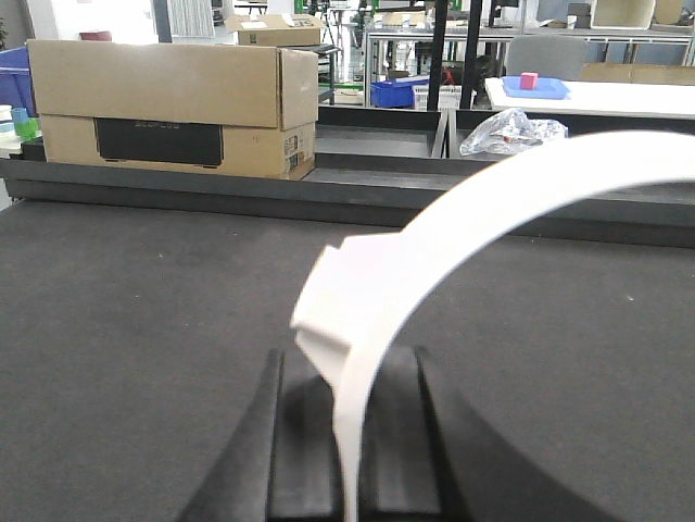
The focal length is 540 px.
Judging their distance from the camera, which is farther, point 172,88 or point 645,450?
point 172,88

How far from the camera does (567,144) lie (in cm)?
9.8

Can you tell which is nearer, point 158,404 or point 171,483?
point 171,483

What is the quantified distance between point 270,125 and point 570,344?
582mm

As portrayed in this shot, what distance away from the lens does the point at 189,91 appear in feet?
3.029

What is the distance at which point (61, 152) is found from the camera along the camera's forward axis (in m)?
1.012

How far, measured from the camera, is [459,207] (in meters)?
0.094

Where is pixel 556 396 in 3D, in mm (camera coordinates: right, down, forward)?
(223, 163, 575)

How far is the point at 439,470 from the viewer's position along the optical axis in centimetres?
7.7

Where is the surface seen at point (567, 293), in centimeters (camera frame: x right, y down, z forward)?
(30.7, 6.9, 74.9)

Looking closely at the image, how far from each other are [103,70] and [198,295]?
0.466 metres

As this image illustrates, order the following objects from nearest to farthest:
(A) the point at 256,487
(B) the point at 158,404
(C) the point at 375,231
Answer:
1. (A) the point at 256,487
2. (B) the point at 158,404
3. (C) the point at 375,231

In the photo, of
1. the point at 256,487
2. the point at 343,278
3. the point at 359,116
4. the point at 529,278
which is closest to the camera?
the point at 256,487

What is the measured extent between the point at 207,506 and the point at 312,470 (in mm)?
15

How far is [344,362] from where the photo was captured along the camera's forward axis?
8.8cm

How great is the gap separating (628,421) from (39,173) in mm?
1021

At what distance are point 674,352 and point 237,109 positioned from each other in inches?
28.90

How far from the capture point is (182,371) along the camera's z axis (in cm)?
61.2

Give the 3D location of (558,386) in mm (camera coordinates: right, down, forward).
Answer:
(231, 156, 588)

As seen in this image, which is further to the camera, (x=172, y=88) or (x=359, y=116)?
(x=359, y=116)

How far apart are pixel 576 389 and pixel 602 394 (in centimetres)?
2.6

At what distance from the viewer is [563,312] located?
0.710 meters

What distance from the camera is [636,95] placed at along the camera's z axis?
206.4 centimetres
